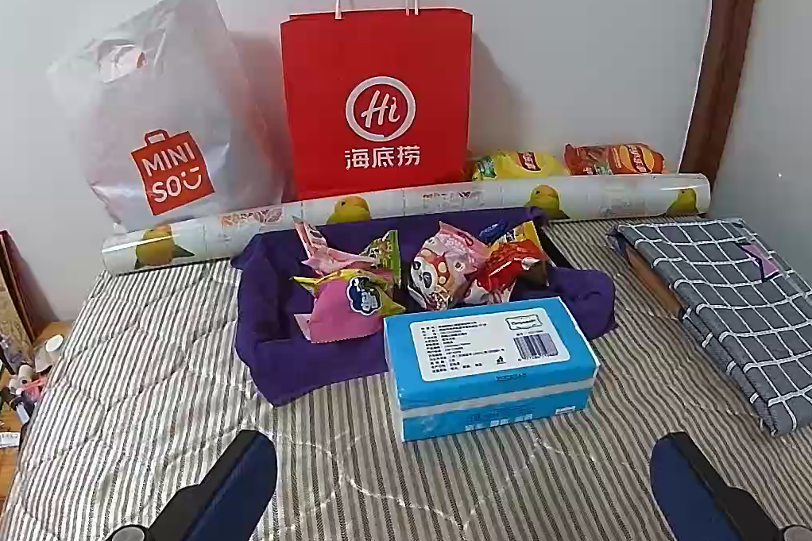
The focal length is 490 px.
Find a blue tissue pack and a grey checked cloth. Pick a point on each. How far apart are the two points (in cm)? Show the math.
Blue tissue pack: pixel (478, 367), depth ≈ 35.5 cm
Grey checked cloth: pixel (770, 331), depth ≈ 45.6 cm
Difference in the image plane ≈ 32.3 cm
Depth difference = 45.6 - 35.5 = 10.1 cm
Straight-line distance = sqrt(difference in the image plane^2 + depth difference^2) = sqrt(32.3^2 + 10.1^2) = 33.8 cm
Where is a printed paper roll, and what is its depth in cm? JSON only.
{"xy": [209, 238], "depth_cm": 52.2}
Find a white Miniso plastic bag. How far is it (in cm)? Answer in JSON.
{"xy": [164, 120], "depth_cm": 44.9}
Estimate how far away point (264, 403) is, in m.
0.389
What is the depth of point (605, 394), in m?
0.418
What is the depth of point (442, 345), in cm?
37.0
